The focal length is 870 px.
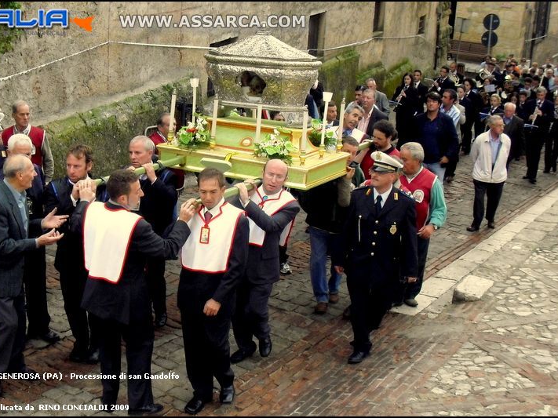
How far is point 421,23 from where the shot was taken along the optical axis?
2457 cm

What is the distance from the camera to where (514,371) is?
7080 millimetres

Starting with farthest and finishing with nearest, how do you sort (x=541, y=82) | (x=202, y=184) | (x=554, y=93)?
(x=541, y=82)
(x=554, y=93)
(x=202, y=184)

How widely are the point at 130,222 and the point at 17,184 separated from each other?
45.0 inches

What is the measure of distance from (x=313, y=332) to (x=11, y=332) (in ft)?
9.15

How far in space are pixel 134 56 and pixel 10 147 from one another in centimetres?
602

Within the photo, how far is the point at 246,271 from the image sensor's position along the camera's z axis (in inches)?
279

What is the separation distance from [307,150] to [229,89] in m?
1.10

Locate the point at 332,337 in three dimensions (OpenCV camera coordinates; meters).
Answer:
(0.48, 1.16, 7.87)

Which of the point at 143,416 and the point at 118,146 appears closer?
the point at 143,416

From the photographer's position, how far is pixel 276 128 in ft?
26.9

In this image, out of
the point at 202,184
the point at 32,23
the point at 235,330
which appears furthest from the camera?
the point at 32,23

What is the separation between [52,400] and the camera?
6.36 metres

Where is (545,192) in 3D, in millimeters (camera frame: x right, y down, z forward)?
(4550, -281, 14905)

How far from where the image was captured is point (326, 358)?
7.40 metres

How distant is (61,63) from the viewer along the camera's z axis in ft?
37.9

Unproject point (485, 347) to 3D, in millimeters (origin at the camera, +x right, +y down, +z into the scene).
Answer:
(1794, 1201, 7591)

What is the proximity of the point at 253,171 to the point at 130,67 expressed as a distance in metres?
5.63

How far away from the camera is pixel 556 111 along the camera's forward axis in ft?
55.6

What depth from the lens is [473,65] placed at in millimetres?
32755

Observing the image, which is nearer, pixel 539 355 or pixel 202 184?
pixel 202 184

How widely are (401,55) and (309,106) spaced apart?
10.8 meters

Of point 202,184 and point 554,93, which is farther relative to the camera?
point 554,93
